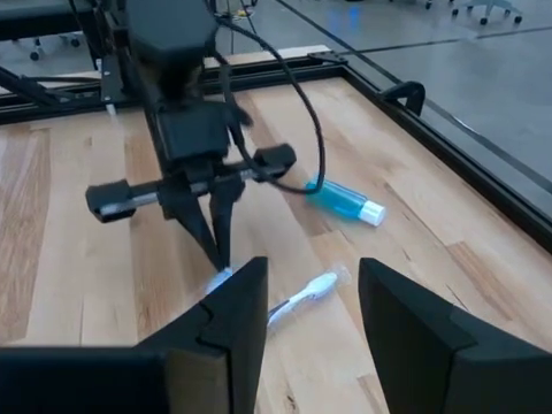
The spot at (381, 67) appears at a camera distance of 122.7 in.
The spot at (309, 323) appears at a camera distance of 12.5 in.
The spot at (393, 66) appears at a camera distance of 123.2 in.
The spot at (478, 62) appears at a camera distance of 125.6 in.
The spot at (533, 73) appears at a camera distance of 119.1 in.
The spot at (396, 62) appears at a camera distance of 125.8 in.
